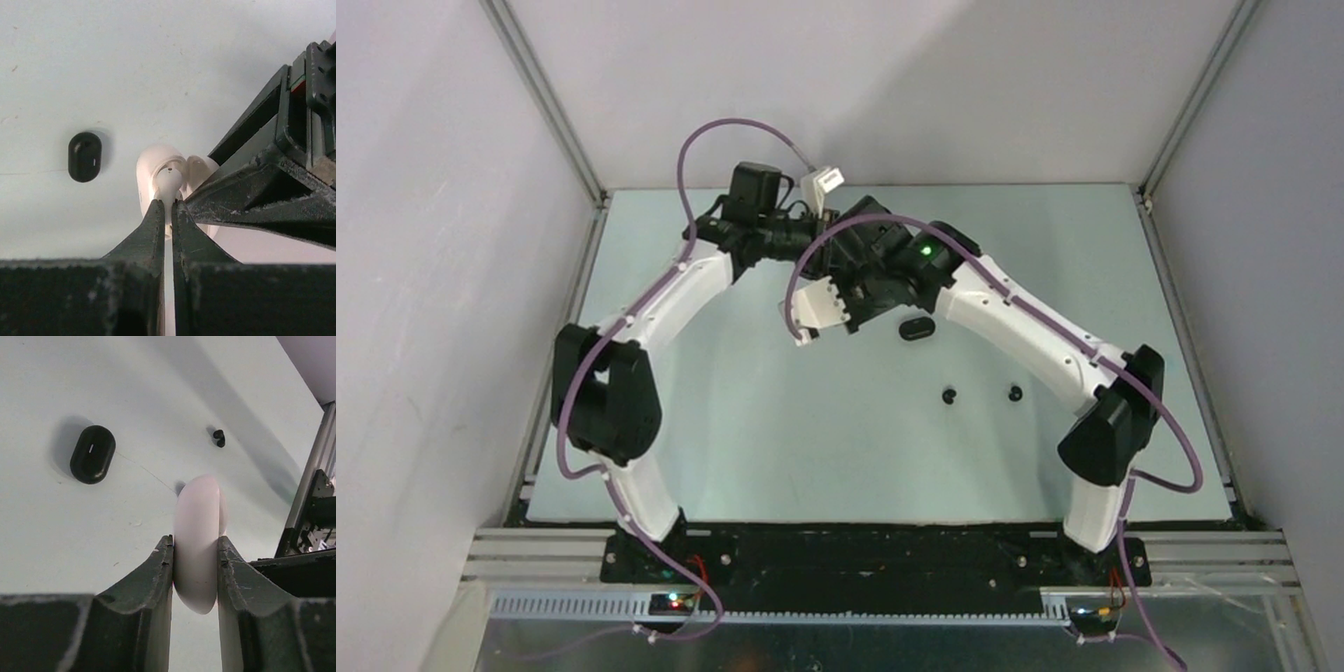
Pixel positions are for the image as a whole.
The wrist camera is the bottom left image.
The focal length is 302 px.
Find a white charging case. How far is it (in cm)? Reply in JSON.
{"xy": [200, 517], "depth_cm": 13.6}
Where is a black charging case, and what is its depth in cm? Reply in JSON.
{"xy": [92, 454], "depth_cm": 31.5}
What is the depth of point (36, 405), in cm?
30.7
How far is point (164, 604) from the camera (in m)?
0.096
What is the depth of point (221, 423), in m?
0.478
